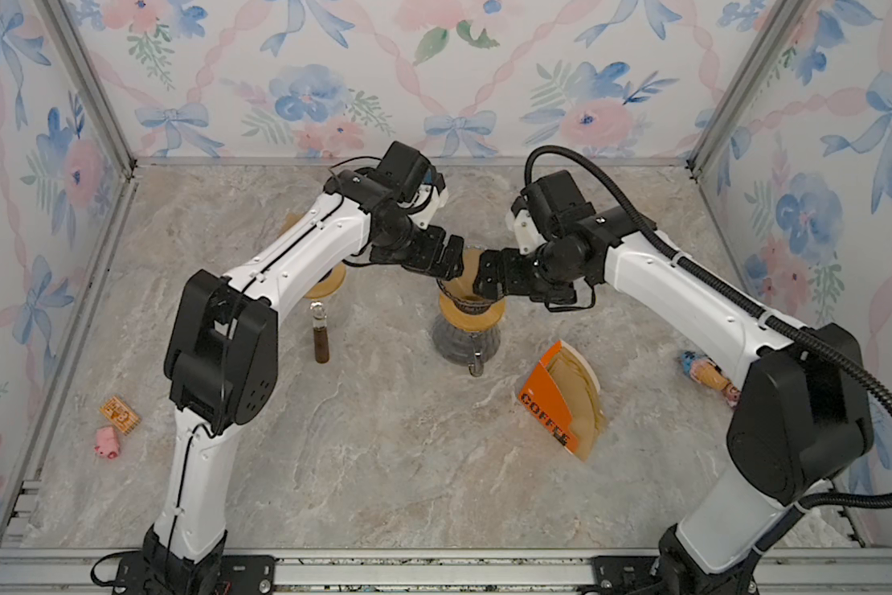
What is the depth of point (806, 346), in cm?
49.2
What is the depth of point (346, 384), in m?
0.937
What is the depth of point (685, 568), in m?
0.664
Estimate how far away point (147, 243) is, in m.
1.114
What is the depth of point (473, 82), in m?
1.140
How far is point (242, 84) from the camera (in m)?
1.140
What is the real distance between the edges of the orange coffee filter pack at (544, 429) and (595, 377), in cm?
10.8
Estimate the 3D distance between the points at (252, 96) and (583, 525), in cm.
90.8
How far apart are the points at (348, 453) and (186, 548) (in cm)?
28.7
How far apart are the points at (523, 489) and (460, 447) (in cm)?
10.1
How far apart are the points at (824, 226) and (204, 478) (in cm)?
96.6
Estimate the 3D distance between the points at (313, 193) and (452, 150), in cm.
31.3
